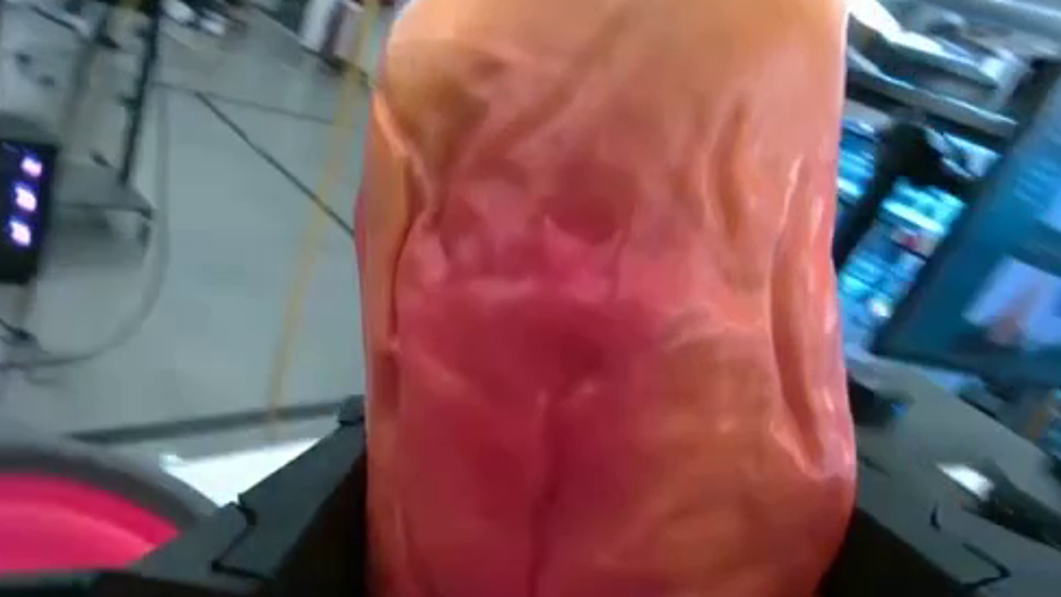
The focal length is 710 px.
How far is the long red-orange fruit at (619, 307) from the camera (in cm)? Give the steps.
Physical size ≈ 4.8 cm
Opposite edges: (364, 312), (834, 303)
Apparent size = √((834 - 364)² + (312 - 303)²) = 470 px
Depth = focal length · physical size / apparent size = 710 · 4.8 / 470 = 7.3 cm
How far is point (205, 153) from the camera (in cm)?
410.4
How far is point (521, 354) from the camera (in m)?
0.067
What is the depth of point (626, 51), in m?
0.066
